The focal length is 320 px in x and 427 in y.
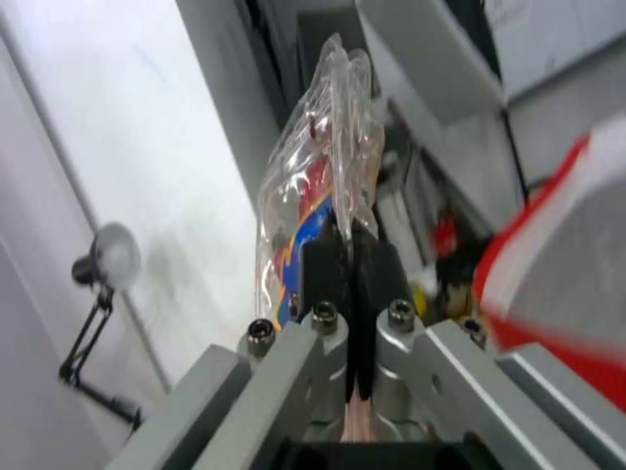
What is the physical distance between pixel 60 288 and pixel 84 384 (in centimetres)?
35.5

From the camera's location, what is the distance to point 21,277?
3.372ft

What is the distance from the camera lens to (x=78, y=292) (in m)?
0.985

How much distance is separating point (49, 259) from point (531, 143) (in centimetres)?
291.1

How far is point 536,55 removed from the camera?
216.7 cm

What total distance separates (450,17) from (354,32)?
362 millimetres

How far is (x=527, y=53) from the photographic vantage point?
2183 millimetres

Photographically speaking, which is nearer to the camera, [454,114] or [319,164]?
[319,164]

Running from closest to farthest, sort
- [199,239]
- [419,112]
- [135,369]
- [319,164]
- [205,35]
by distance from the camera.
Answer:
[319,164], [205,35], [199,239], [135,369], [419,112]

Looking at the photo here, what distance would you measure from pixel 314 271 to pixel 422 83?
5.569ft

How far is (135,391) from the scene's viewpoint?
1.025 meters

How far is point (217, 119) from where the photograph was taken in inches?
28.05

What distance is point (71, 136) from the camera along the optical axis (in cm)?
86.7

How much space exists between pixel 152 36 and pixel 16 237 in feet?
2.365

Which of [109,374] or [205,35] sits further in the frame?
[109,374]

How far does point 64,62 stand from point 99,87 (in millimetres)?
111

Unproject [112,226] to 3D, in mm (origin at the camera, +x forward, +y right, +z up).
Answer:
(742, -474, 14)

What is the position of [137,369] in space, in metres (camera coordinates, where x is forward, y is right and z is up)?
(0.994, -0.554, -0.319)

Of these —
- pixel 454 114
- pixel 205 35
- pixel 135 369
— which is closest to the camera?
pixel 205 35

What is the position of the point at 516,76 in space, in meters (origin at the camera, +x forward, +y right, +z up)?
(2.244, 1.449, 0.850)

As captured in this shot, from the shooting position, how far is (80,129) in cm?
85.0

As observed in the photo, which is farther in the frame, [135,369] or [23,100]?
[135,369]

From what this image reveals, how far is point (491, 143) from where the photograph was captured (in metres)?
2.415
